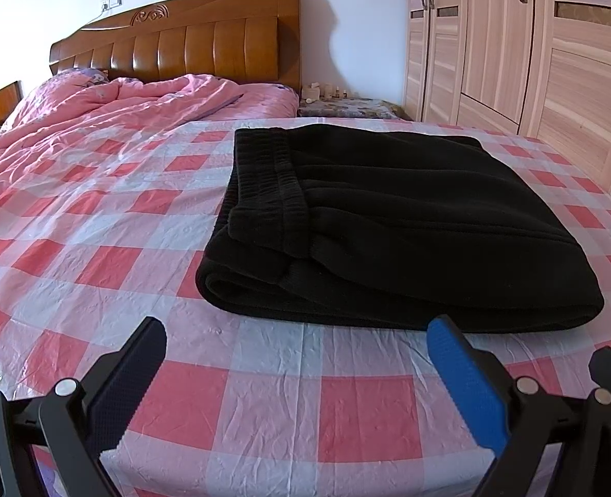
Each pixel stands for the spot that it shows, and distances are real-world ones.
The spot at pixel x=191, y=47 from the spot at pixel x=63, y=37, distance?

117.5 centimeters

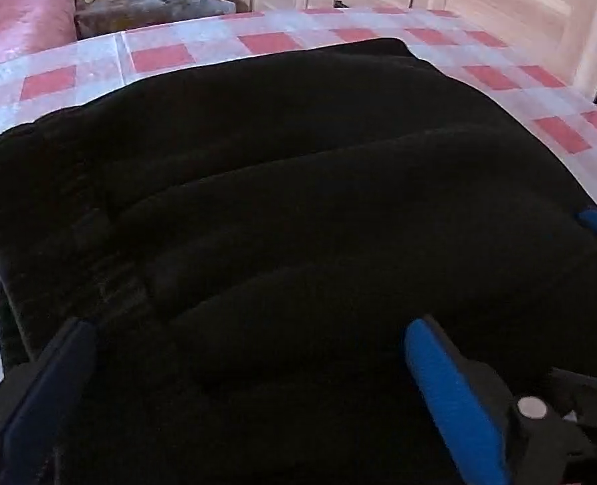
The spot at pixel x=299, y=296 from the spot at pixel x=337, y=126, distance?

10.4 centimeters

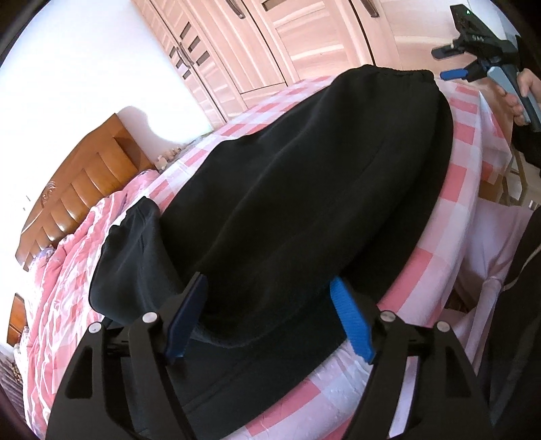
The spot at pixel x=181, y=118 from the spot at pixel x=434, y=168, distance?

186.0 centimeters

